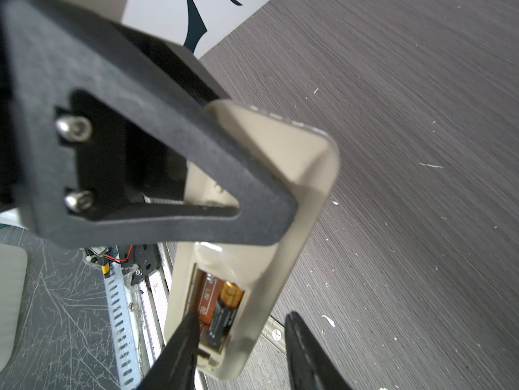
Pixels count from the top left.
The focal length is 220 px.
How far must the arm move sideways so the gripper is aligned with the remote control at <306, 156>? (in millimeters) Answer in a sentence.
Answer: The side-to-side move that centers the gripper on the remote control at <306, 156> is 19 mm right.
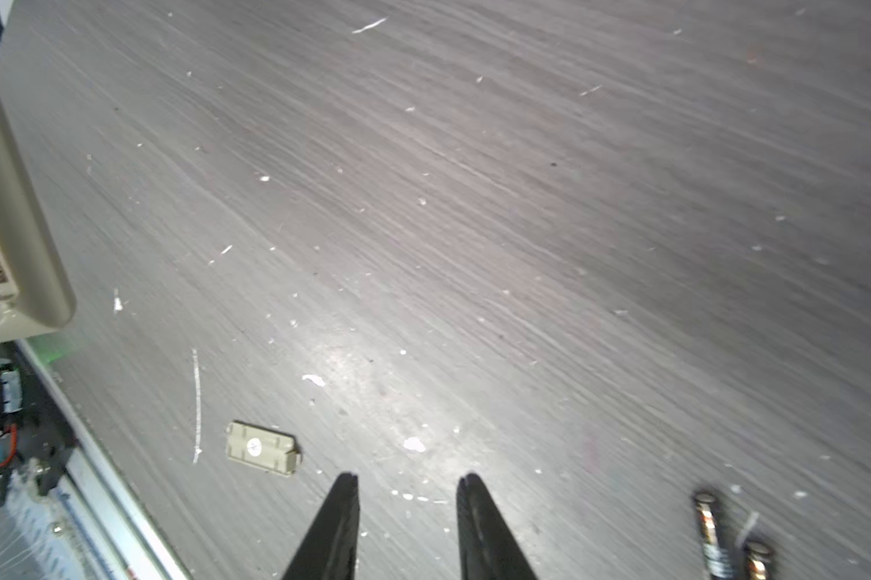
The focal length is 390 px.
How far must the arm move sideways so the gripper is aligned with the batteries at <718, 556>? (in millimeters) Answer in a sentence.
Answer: The side-to-side move that centers the gripper on the batteries at <718, 556> is 132 mm right.
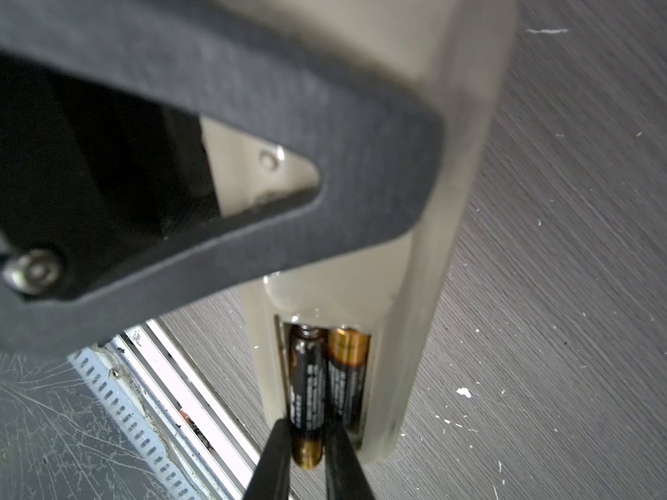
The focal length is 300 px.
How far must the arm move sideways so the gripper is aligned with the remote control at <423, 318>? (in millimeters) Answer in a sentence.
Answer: The side-to-side move that centers the gripper on the remote control at <423, 318> is 26 mm right.
